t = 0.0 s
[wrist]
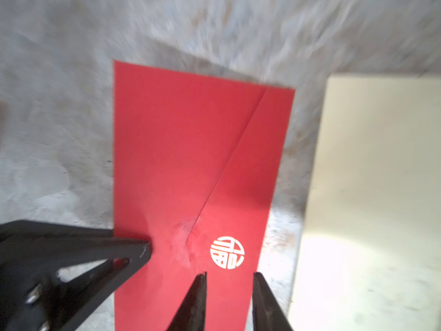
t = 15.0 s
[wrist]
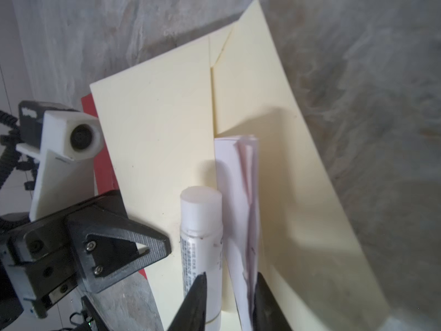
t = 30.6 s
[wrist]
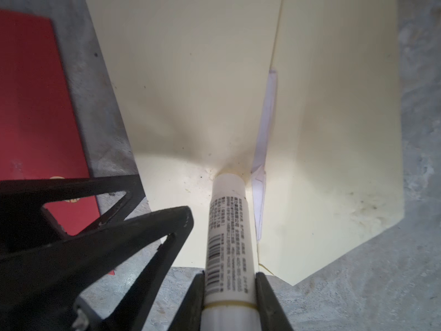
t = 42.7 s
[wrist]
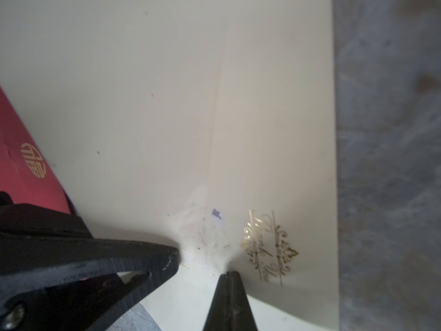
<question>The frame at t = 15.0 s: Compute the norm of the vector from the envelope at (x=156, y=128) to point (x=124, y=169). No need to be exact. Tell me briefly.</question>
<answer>About 4 cm, straight-line.</answer>
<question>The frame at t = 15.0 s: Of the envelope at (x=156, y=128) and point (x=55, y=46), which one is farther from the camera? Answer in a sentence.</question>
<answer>Point (x=55, y=46) is further away.</answer>
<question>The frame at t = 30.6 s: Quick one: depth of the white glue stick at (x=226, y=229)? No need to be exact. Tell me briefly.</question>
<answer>Approximately 9 cm.</answer>
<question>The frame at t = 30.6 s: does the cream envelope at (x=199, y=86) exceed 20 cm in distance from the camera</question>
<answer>No.</answer>
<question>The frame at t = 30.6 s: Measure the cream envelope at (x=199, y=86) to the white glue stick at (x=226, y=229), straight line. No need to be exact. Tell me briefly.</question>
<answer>Estimated: 8 cm.</answer>
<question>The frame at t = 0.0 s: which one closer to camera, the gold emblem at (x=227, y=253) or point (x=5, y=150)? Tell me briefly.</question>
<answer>Should be the gold emblem at (x=227, y=253).</answer>
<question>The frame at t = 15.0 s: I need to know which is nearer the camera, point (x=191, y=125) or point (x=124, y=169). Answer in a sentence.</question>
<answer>Point (x=191, y=125) is the nearer one.</answer>
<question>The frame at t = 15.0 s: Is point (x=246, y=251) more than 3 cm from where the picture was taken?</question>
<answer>Yes.</answer>
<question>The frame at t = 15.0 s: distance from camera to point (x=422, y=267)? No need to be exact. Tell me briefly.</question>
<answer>Maybe 7 cm.</answer>
